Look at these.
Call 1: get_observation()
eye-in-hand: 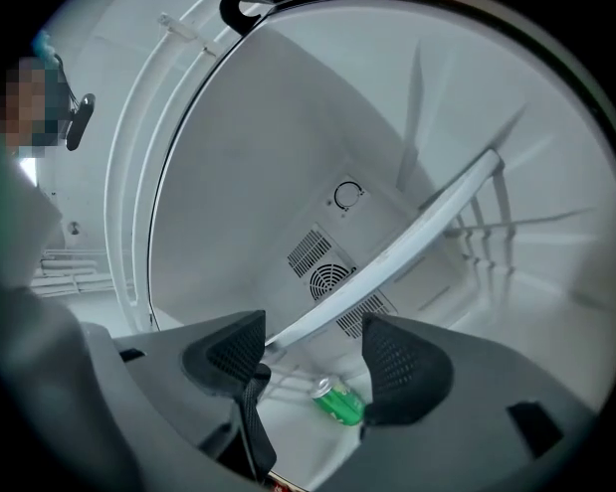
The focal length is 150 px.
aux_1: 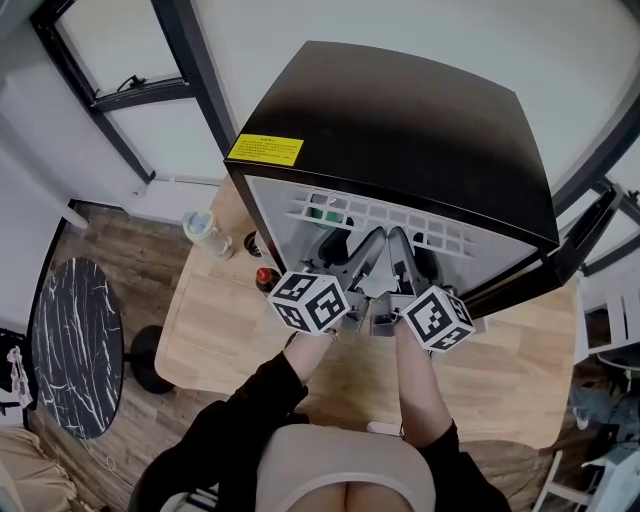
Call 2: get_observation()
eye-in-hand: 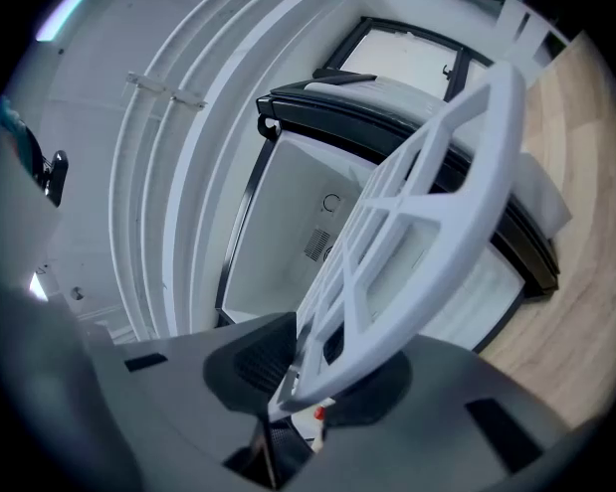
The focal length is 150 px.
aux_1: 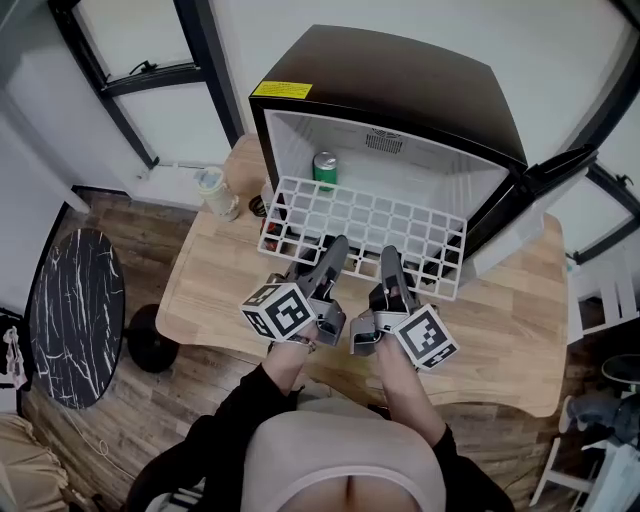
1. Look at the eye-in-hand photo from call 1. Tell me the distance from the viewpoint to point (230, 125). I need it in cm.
8.8
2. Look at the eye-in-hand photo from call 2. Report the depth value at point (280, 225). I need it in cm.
31.0
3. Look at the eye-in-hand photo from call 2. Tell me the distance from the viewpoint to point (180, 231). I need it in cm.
84.6
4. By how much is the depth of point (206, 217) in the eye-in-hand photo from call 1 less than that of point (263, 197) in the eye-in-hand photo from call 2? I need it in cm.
7.8
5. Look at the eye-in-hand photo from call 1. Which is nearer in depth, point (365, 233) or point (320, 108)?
point (320, 108)
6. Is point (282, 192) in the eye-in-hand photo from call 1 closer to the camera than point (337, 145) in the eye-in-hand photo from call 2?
no
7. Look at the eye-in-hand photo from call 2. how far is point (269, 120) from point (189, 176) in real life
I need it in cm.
88.0
